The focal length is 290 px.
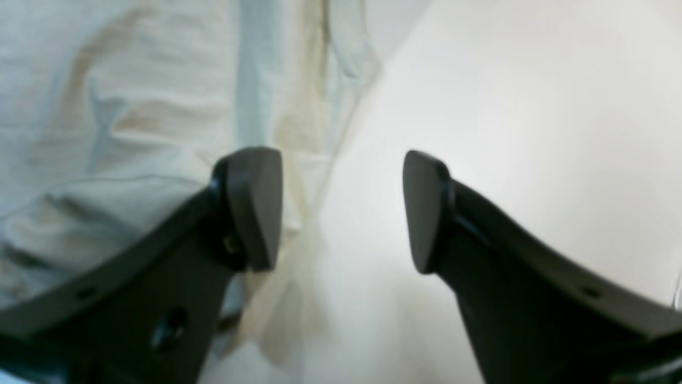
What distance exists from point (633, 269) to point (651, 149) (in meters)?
0.123

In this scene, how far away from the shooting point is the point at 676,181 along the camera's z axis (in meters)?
0.290

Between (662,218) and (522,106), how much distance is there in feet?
0.608

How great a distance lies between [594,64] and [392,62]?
214mm

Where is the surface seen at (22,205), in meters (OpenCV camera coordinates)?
(-0.186, 0.008, 0.166)

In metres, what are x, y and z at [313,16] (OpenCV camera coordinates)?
(-0.022, -0.135, 0.225)

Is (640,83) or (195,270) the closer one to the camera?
(195,270)

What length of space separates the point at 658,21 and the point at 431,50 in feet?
0.944

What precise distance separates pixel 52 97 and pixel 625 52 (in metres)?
0.492

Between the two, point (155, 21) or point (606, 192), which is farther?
point (606, 192)

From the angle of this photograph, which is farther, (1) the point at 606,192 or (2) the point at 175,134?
(1) the point at 606,192

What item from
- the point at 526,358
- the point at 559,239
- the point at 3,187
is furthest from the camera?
the point at 559,239

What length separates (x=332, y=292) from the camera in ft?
0.663

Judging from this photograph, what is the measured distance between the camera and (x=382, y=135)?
0.739 feet

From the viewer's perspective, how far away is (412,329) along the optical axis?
0.692 feet

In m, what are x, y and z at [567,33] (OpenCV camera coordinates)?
(0.218, -0.154, 0.279)

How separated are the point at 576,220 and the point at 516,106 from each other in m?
0.114

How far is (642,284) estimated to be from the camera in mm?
265

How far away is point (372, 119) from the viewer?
22.5 centimetres

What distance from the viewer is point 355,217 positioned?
0.213 m

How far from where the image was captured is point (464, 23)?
0.253 m

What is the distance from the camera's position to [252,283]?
0.190 meters

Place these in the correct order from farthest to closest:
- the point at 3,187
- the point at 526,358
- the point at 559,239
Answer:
the point at 559,239, the point at 3,187, the point at 526,358
